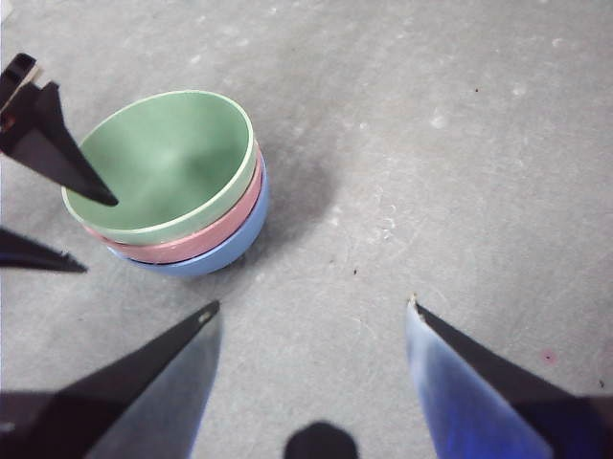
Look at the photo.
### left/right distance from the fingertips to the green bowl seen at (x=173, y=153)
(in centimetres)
13.0 cm to the left

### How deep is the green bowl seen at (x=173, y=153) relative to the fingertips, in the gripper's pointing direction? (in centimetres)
28.6 cm

